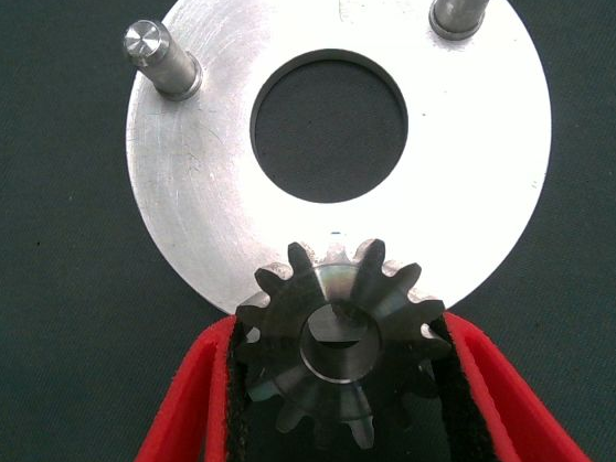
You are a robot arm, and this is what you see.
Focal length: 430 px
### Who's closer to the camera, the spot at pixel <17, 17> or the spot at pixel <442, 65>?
spot at pixel <442, 65>

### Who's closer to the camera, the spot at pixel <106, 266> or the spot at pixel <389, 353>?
spot at pixel <389, 353>

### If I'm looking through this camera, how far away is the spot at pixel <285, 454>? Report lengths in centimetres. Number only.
13.6

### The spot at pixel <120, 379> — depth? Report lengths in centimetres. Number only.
14.4

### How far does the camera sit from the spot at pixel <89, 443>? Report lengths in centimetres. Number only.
14.3

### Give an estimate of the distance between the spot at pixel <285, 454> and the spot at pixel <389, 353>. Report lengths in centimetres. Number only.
7.7

